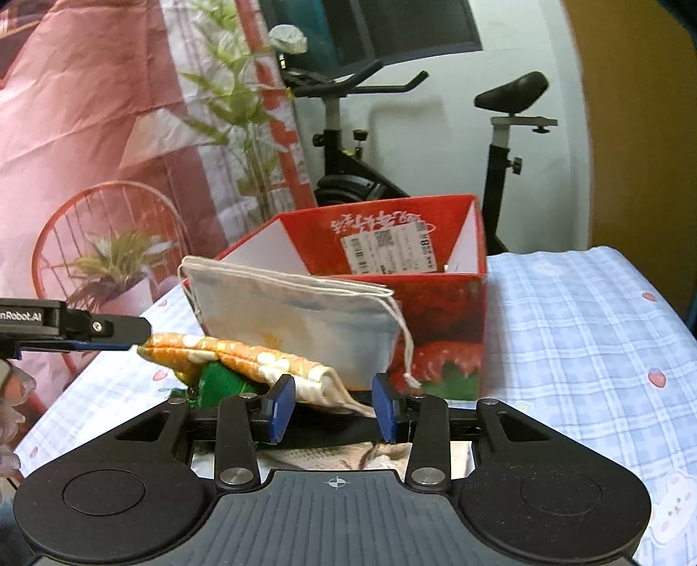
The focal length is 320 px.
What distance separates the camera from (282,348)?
0.736ft

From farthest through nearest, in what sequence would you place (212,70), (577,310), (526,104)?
(212,70) → (526,104) → (577,310)

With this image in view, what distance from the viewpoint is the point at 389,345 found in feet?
0.64

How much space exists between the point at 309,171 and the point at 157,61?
0.77 m

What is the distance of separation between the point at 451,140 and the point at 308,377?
1.24 metres

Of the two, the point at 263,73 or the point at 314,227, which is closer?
the point at 314,227

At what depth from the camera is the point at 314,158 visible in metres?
1.22

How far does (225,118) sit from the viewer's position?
78.1cm

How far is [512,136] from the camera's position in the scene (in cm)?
96.2

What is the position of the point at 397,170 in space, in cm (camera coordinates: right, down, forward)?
(26.5, -57.4, 129.4)

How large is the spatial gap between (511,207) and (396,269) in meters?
0.94

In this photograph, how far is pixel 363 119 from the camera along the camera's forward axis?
1.25m

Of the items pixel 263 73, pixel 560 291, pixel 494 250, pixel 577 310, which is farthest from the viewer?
pixel 494 250

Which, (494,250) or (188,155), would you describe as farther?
(494,250)

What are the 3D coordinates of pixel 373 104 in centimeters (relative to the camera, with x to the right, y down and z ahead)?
(16.1, -85.0, 119.3)

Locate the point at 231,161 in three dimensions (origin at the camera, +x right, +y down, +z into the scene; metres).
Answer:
(-0.297, -0.408, 0.833)

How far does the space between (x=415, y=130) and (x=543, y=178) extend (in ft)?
1.79

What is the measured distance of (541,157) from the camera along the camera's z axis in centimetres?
94.1

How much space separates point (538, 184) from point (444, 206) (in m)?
0.93

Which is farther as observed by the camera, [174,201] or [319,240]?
[174,201]

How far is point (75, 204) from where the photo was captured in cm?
50.3

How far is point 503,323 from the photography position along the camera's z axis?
0.35m

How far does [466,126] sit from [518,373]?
1117 millimetres
